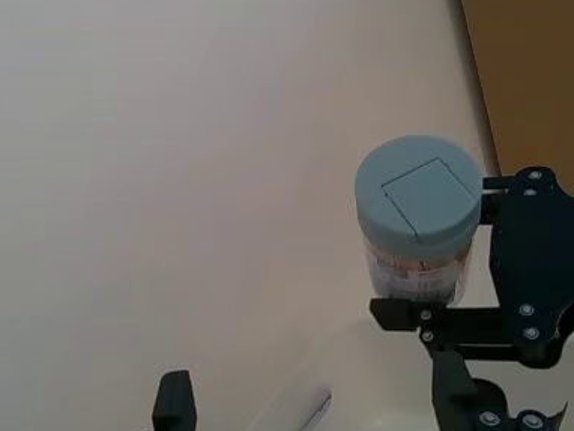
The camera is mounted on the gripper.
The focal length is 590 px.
Is the jar seen at x=416, y=183 small enough across to fit a 2.7 centimetres opening?
Answer:
no
Estimate the physical length of the jar seen at x=416, y=183 from the picture. Roughly is fine. Reply in plain English.
Answer:
The span of the jar seen at x=416, y=183 along its longest direction is 7 centimetres.
What's the depth of the jar seen at x=416, y=183 in this frame? Roughly is fine. Reply in plain English.
Answer:
From where the picture was taken, the jar seen at x=416, y=183 is about 23 centimetres away.
